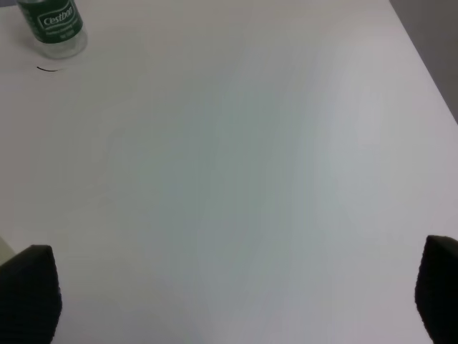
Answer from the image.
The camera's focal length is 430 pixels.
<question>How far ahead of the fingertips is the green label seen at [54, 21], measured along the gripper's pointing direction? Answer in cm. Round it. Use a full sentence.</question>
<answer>The gripper's remaining advance to be level with the green label seen at [54, 21] is 38 centimeters.</answer>
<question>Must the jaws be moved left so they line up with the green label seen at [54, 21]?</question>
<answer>yes</answer>
